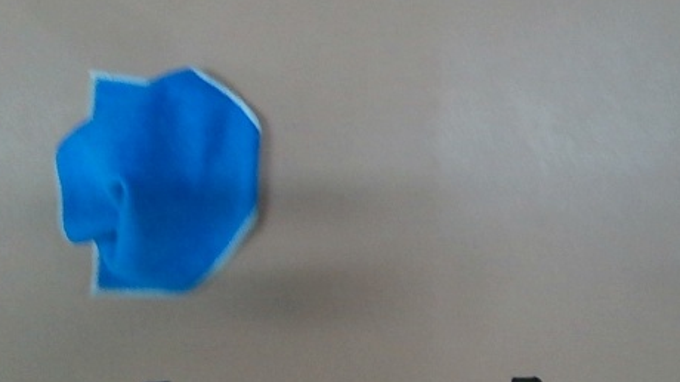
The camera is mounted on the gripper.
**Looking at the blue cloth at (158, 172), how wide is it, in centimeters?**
15.7 centimeters

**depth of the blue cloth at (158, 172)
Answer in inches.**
17.3 inches

